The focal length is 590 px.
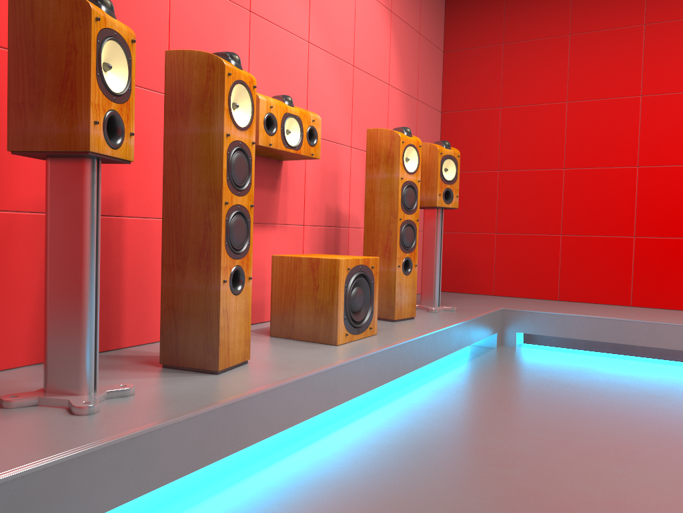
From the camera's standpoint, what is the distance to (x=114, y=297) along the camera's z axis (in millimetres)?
2211

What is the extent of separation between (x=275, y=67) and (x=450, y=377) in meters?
1.80

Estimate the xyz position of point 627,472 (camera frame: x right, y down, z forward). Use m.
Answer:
(0.89, 0.67, 1.83)

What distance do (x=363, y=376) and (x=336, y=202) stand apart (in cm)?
152

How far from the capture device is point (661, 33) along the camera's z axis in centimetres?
413

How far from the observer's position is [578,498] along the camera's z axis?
1637 mm

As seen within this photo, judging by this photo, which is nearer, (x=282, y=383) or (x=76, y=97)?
(x=76, y=97)

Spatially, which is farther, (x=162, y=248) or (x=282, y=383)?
(x=162, y=248)

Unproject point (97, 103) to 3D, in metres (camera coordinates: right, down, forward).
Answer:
(-0.60, -0.38, 1.46)

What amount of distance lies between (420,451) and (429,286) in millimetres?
1848

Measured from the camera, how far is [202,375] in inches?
74.2

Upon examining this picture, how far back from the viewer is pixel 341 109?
356 centimetres

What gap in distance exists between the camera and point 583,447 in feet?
6.71

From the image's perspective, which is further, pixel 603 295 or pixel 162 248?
pixel 603 295

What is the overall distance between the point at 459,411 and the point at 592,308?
2098mm

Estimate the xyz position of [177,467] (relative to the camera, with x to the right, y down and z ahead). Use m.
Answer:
(-0.40, 0.52, 1.45)

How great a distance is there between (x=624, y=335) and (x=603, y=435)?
158cm

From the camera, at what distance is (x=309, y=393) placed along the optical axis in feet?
6.36

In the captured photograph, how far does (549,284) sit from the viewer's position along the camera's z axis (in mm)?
4539

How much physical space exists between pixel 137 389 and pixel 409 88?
3337 millimetres

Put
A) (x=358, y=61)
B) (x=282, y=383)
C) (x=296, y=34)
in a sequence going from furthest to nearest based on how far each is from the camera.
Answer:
(x=358, y=61) → (x=296, y=34) → (x=282, y=383)

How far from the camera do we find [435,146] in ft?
11.8

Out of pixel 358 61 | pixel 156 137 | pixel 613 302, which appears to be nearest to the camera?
pixel 156 137
